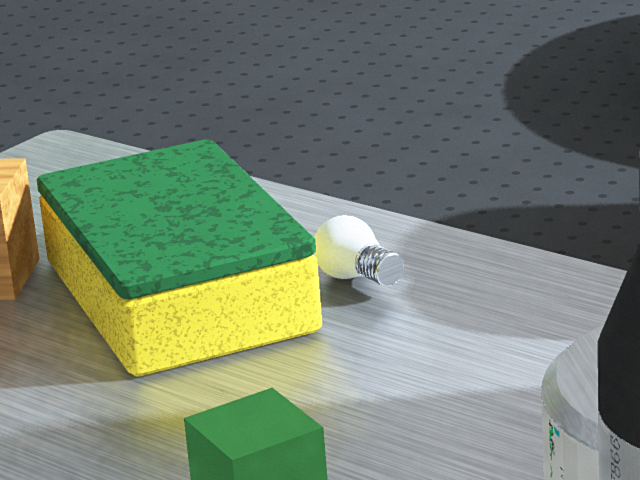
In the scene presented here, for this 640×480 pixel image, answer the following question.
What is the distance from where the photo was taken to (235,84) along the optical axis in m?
0.885

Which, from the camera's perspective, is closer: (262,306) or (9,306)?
(262,306)

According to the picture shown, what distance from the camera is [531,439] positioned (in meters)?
0.588

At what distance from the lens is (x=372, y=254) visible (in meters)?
0.673

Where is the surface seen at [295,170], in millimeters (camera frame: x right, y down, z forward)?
(-10, -27, 791)

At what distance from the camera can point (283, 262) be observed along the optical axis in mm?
643

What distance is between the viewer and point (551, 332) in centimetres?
64.7

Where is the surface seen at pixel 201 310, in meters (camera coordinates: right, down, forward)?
(-0.037, 0.022, 0.637)

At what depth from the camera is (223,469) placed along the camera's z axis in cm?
54.1

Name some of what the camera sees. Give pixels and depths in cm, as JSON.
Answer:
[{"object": "sponge", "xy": [179, 256], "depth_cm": 63.9}]

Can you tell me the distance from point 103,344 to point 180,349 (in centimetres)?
3.5

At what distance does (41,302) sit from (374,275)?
11.6 centimetres

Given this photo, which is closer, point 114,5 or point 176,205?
point 176,205

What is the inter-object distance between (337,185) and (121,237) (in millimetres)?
140

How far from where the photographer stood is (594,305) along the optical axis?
26.09 inches

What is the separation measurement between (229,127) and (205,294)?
0.696ft

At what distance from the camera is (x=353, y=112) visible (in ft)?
2.768

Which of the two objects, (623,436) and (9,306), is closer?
(623,436)
